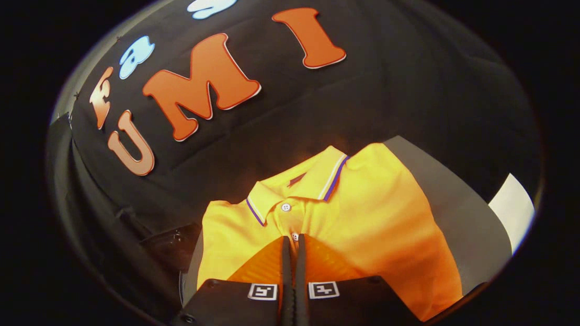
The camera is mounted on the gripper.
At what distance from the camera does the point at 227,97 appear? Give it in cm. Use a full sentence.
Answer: Measured from the camera, the point at 227,97 is 50.0 centimeters away.
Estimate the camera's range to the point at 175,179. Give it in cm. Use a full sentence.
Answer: The point at 175,179 lies at roughly 65.4 centimeters from the camera.
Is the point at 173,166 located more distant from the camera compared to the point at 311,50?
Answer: Yes
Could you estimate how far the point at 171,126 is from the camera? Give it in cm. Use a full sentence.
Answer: The estimated depth of the point at 171,126 from the camera is 52.0 centimeters.
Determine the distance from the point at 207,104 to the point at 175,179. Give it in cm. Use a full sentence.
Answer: As the crow flies, the point at 207,104 to the point at 175,179 is 42.5 centimeters.
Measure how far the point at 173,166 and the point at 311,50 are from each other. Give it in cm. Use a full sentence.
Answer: Measured in 3D, the distance from the point at 173,166 to the point at 311,50 is 73.6 centimeters.
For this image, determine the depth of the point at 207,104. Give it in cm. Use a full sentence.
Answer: The point at 207,104 sits 50.1 centimeters from the camera.
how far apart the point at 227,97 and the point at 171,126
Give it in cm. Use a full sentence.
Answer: The point at 171,126 lies at a distance from the point at 227,97 of about 25.6 centimeters.
